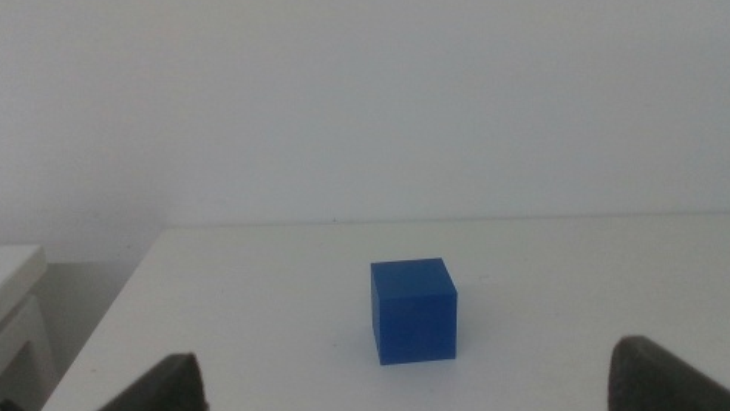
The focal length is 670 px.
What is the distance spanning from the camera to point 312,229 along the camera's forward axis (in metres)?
0.666

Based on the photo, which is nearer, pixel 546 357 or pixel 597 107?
pixel 546 357

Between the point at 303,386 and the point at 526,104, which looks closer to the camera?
the point at 303,386

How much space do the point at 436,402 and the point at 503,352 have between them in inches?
2.83

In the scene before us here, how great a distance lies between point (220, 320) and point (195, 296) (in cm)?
4.8

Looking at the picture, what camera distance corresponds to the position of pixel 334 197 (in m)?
0.657

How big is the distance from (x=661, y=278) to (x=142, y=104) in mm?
479

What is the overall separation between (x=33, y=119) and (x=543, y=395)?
1.672ft

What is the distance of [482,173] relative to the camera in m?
0.644

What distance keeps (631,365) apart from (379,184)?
547 millimetres

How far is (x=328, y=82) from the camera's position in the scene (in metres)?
0.613

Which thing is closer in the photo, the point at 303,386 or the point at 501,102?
the point at 303,386

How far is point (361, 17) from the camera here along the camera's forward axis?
0.590 metres

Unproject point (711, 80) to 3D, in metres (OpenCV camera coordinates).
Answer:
(0.316, -0.114, 0.605)

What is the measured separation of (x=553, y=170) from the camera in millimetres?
641

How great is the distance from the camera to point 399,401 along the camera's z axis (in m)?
0.418

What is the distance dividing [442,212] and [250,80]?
221mm

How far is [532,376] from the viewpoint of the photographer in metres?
0.434

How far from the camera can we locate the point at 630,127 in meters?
0.624

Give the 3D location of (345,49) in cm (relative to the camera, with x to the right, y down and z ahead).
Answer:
(-1.8, -13.9, 60.1)

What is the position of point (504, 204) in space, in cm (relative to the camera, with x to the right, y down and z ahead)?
(13.8, -0.1, 65.6)
